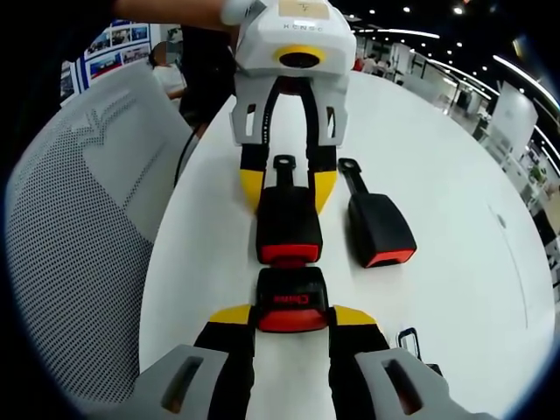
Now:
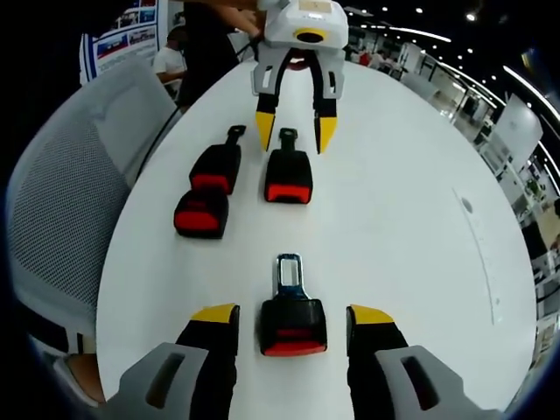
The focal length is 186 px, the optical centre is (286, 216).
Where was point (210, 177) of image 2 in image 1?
[292, 248]
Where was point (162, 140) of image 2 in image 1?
[179, 175]
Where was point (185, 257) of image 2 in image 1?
[272, 359]
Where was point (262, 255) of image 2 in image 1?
hidden
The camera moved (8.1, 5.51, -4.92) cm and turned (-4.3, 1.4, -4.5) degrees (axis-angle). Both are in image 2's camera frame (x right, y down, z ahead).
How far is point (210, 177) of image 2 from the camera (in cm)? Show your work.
Match in image 1: (292, 248)
Lens distortion: too large to triangulate
Depth by eye: about 18.4 cm
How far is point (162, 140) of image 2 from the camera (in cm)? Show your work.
Match in image 1: (179, 175)
Lens distortion: too large to triangulate
Depth by eye: about 27.0 cm
